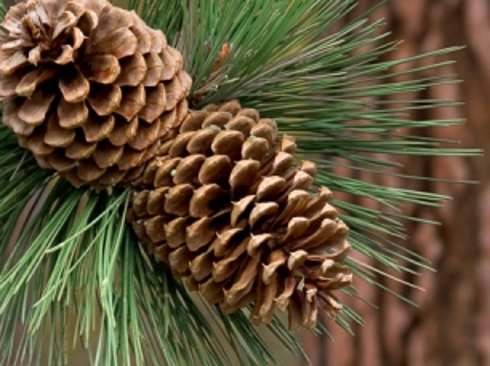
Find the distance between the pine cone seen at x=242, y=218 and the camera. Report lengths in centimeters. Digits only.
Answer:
78.7
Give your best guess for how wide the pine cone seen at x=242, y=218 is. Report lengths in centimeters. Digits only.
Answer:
7.6
